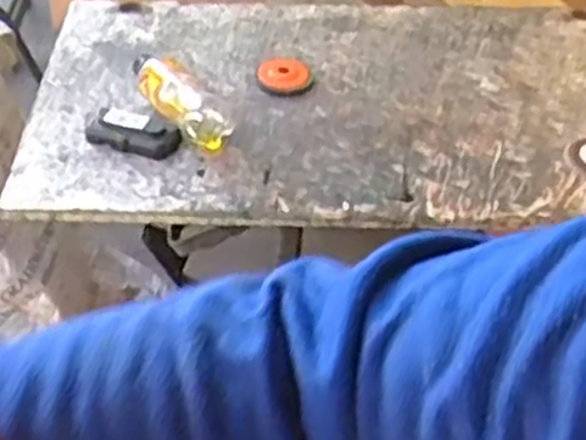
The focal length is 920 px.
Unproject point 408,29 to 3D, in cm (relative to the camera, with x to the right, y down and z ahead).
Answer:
(16.0, -26.4, 127.1)

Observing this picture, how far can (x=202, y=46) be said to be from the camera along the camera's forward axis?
3.944 ft

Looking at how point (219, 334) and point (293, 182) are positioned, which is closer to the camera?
point (219, 334)

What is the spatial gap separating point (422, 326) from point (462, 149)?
80.5 centimetres

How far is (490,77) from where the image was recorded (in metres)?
1.178

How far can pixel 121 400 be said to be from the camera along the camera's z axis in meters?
0.281

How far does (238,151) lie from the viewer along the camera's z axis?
3.413ft

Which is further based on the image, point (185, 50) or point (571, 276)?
point (185, 50)

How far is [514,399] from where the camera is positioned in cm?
25.9

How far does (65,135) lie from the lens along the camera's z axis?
1.048 meters

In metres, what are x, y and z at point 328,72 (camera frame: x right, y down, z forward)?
(0.045, -0.191, 1.180)

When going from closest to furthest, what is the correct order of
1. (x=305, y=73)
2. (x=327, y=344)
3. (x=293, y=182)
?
(x=327, y=344)
(x=293, y=182)
(x=305, y=73)

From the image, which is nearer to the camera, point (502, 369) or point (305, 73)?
point (502, 369)

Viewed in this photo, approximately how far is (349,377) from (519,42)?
1027mm

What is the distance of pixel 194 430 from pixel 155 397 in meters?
0.016

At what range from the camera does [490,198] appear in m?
1.009

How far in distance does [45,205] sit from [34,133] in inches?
5.15

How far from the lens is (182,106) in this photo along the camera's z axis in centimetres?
104.5

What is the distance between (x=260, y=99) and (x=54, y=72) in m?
0.269

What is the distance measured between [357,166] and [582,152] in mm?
253

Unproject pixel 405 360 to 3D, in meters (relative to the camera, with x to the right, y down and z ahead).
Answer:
(0.034, 0.042, 0.283)

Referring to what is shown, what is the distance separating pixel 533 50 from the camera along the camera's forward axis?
1213 millimetres

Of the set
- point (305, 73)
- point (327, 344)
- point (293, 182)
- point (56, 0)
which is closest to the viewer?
point (327, 344)
